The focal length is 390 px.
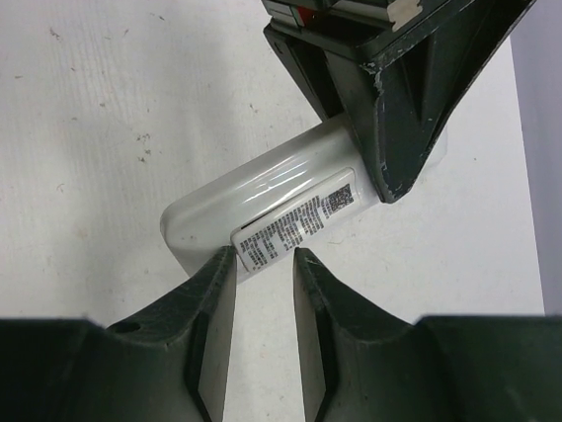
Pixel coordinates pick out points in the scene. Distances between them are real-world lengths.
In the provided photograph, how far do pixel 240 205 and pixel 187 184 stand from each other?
0.172 m

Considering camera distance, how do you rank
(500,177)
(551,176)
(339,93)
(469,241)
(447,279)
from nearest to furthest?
1. (339,93)
2. (447,279)
3. (469,241)
4. (500,177)
5. (551,176)

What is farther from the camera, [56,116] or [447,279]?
[447,279]

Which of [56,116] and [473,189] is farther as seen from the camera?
[473,189]

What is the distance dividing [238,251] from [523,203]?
1.957 ft

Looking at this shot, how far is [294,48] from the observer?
0.468ft

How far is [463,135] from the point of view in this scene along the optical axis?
1.698 feet

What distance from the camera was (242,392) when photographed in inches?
12.38

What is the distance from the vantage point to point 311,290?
99mm

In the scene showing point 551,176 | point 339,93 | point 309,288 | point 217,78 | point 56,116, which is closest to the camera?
point 309,288

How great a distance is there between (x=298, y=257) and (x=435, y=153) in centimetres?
9.1

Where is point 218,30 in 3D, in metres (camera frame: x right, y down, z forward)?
(-0.053, -0.153, 0.324)

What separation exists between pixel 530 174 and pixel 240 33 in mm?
549

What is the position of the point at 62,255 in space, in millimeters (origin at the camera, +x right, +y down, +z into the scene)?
(-143, 29, 250)

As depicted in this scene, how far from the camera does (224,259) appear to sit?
0.125 m

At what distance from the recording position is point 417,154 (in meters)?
0.155

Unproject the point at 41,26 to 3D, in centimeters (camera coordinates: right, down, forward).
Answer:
(-15.9, -12.3, 25.1)

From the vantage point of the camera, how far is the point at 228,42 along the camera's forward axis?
0.329 m

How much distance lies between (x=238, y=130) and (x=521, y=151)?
19.38 inches

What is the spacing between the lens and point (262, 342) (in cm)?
32.8

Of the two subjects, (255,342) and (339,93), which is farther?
(255,342)

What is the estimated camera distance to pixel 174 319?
0.078 meters

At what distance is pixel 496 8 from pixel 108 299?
266 mm
